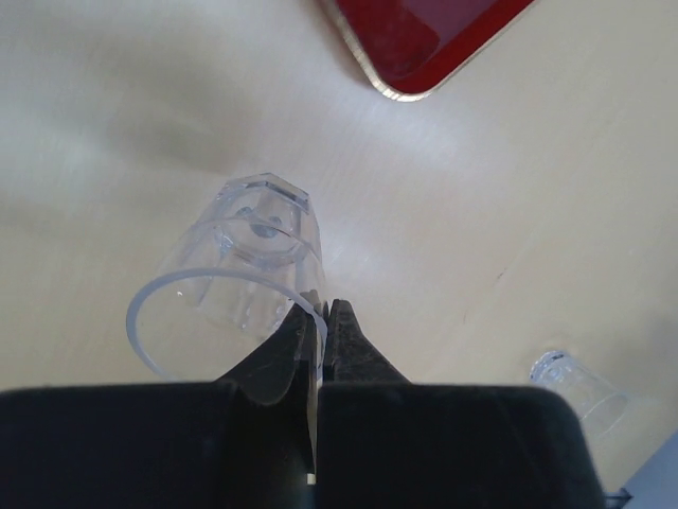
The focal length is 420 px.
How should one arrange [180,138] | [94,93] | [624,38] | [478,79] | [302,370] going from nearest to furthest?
[302,370], [94,93], [180,138], [478,79], [624,38]

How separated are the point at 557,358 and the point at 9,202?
483 mm

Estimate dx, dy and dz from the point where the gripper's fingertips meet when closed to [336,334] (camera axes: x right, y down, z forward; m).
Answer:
(0.004, 0.003, -0.044)

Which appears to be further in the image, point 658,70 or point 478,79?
point 658,70

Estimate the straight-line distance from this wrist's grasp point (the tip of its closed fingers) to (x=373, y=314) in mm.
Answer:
174

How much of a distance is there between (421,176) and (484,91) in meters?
0.067

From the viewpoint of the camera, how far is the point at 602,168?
0.339 metres

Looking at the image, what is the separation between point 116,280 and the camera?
237 mm

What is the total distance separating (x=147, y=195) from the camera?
0.733 ft

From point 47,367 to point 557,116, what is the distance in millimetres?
377

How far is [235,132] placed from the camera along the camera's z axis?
22.5cm

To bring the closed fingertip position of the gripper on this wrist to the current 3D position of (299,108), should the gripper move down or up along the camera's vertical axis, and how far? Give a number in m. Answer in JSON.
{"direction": "up", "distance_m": 0.101}

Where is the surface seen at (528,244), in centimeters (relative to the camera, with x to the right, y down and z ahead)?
(15.6, -1.4, 34.7)

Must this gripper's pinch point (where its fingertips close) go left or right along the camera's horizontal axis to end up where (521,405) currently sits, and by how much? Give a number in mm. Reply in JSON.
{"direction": "right", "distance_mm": 20}

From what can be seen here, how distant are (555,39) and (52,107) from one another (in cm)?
29.7

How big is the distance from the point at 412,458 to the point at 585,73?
0.342 meters

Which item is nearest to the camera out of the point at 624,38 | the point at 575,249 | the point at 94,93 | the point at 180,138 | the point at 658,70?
the point at 94,93

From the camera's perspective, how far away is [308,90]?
0.229 meters

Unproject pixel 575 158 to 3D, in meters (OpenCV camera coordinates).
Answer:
(0.184, -0.080, 0.323)

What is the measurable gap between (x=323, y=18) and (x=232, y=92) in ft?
0.201

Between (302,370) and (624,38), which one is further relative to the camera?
(624,38)

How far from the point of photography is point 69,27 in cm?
18.1

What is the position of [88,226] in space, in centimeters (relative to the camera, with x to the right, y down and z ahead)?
(-13.5, -1.8, 21.9)

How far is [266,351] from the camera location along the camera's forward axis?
9.5 centimetres

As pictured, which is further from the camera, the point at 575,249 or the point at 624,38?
the point at 575,249

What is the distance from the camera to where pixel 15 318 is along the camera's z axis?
0.227m

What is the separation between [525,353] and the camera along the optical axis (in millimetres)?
417
